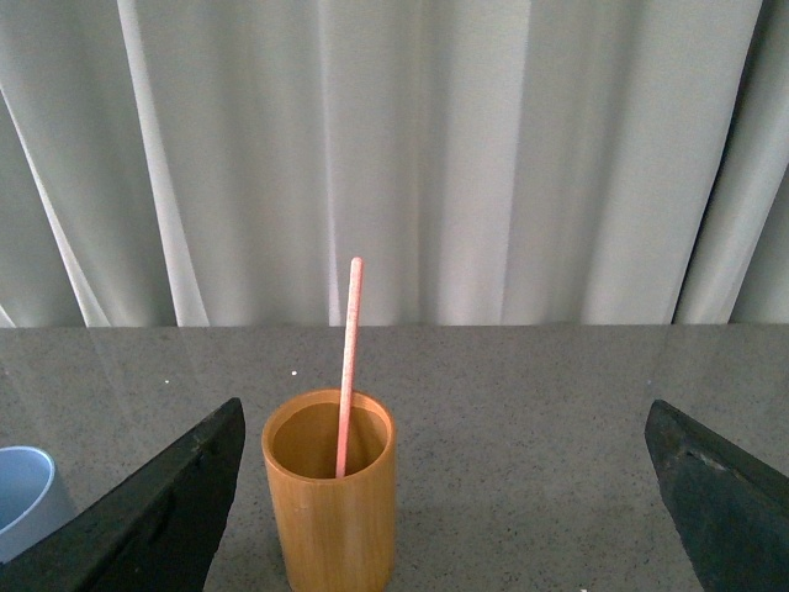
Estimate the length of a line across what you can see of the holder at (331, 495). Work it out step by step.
Real size: about 7.7 cm
Edge pixels: (270, 490), (395, 490)
Apparent size = 395 - 270 = 125 px
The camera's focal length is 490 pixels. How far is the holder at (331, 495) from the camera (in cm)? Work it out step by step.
Distance = focal length * real size / apparent size = 490 * 7.7 / 125 = 30.2 cm
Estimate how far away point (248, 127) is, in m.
0.539
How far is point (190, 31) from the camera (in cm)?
46.9
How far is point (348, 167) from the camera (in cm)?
53.8
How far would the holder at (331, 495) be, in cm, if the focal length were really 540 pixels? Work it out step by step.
Distance = focal length * real size / apparent size = 540 * 7.7 / 125 = 33.3 cm
